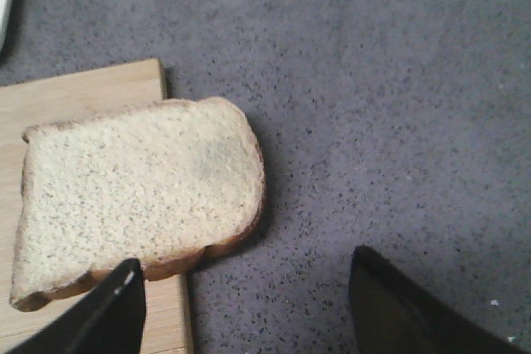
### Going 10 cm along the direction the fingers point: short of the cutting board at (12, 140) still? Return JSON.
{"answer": true}

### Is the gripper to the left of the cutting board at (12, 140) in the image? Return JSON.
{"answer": false}

